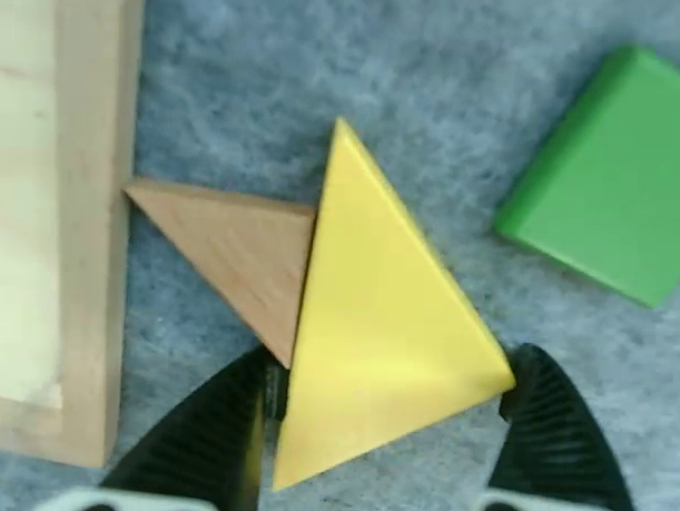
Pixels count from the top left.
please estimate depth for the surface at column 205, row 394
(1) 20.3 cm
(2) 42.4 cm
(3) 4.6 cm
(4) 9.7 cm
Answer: 4
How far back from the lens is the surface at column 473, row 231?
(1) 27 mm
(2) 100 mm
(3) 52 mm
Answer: 2
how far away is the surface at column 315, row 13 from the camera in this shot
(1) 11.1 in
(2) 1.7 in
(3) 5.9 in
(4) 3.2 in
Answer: 4
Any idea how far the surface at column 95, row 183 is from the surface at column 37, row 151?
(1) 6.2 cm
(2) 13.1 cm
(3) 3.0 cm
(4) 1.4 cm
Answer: 4
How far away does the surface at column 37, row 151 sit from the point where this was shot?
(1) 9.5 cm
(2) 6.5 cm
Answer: 1
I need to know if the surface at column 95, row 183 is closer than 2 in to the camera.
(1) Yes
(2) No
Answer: 2
